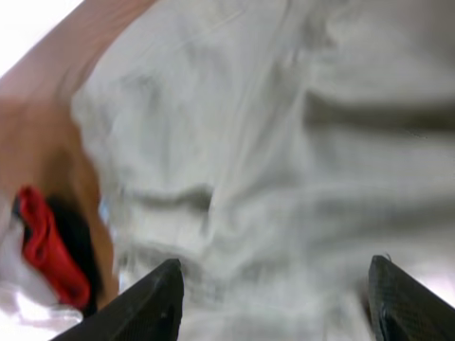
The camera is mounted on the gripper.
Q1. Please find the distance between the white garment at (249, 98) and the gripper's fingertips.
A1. 17.7 cm

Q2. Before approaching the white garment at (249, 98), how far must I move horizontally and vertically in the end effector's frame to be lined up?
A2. left: 2.0 cm; up: 2.0 cm

